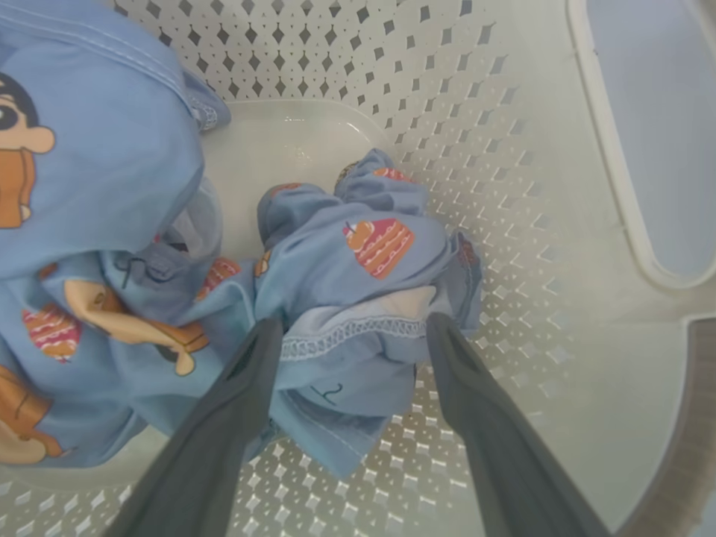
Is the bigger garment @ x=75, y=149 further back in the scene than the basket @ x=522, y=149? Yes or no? No
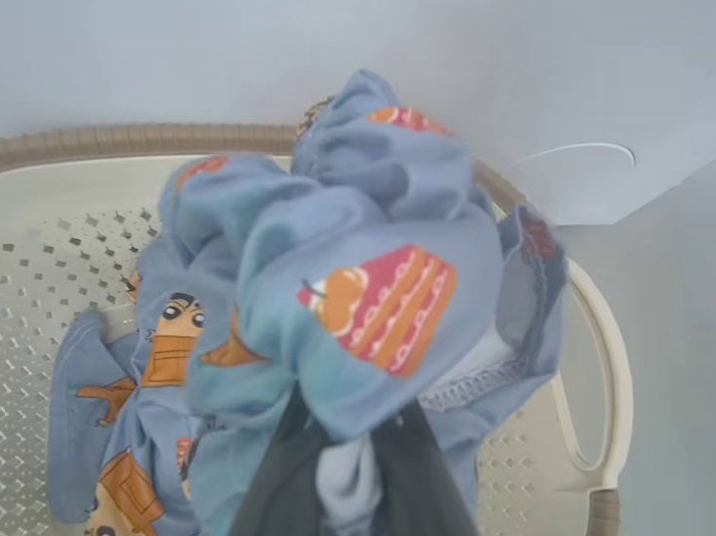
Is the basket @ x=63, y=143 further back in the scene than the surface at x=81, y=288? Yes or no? No
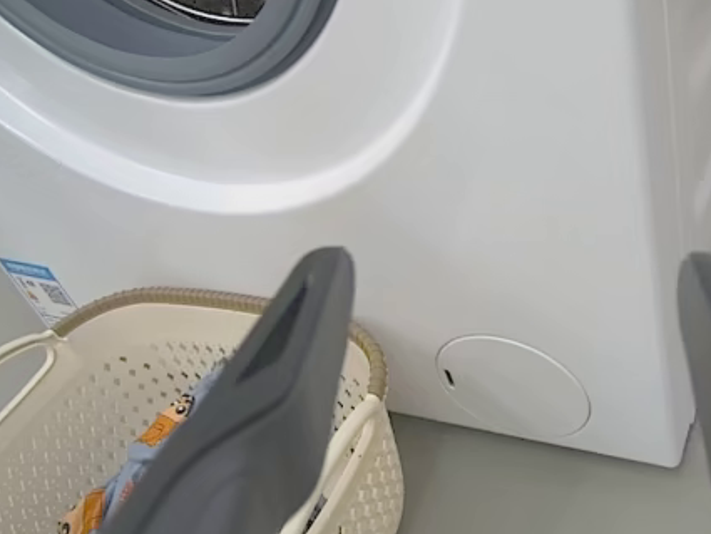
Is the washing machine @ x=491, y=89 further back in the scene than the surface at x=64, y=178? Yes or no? No
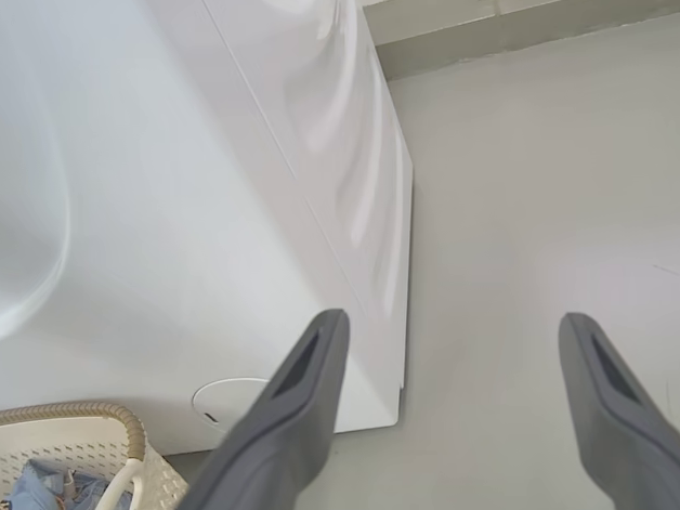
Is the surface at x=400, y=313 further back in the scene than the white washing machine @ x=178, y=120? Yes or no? Yes
